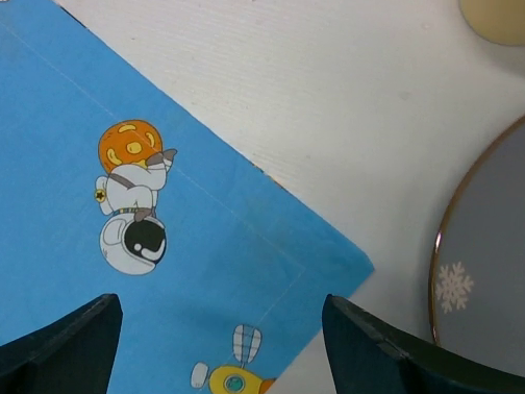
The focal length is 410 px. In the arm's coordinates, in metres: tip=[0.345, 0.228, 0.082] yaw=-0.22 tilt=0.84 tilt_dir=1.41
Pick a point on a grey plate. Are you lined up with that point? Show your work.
Grey plate: at (504, 257)
Where the gripper would land, going straight down: (231, 281)
Gap right in the image ≈ 0.139 m
Gap up in the image ≈ 0.012 m
Image right, in the arm's axes = (cos(yaw), sin(yaw)) = (cos(-0.22), sin(-0.22)) = (0.976, -0.218)
Image up, in the arm's axes = (-sin(yaw), cos(yaw)) = (0.218, 0.976)
Move = gap right · image right + gap up · image up = 0.139 · (0.976, -0.218) + 0.012 · (0.218, 0.976) = (0.138, -0.019) m
New position = tip + move = (0.345, 0.228) + (0.138, -0.019) = (0.483, 0.209) m
Length of the move = √(0.138² + (-0.019)²) = 0.139 m
Lined up (within 0.02 m)? 0.139 ≥ 0.02, so no
